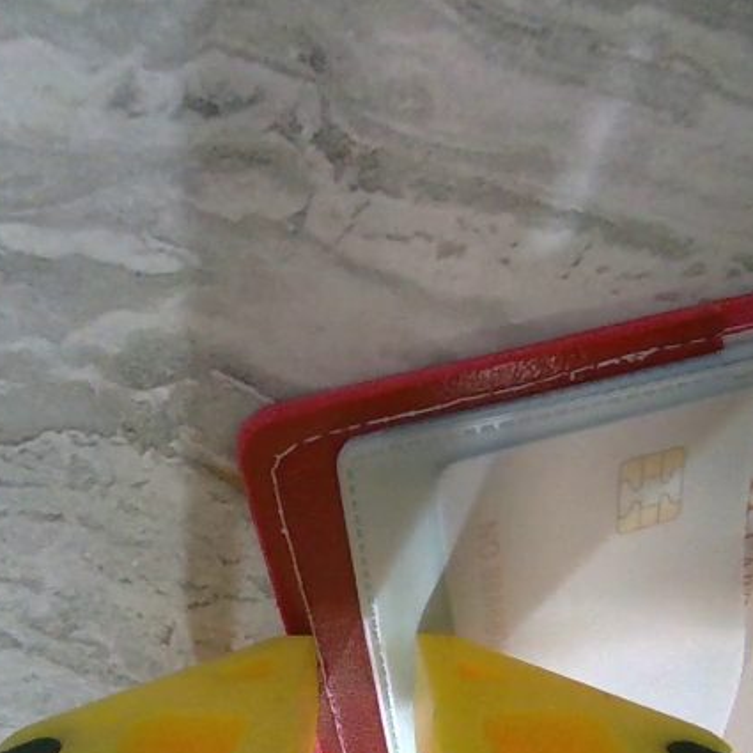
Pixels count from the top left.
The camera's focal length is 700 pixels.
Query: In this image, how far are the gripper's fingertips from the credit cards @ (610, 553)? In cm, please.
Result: approx 3.6 centimeters
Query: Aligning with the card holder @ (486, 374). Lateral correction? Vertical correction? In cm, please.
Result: 1.4 centimeters right and 4.2 centimeters up, then it's aligned.
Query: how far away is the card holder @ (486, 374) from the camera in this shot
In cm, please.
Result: Depth: 7.9 centimeters.
